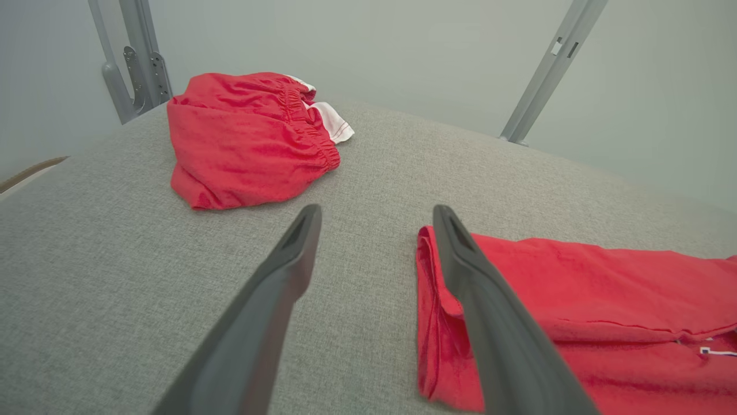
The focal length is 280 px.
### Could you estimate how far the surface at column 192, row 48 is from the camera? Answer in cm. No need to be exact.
Roughly 66 cm

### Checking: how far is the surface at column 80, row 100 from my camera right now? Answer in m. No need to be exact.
Roughly 0.52 m

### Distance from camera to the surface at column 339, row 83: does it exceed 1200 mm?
Nope

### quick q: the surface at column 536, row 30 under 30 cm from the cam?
Nope

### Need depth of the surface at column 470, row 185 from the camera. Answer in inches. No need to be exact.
Roughly 12 in

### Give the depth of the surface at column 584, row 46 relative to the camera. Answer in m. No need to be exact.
Roughly 0.61 m

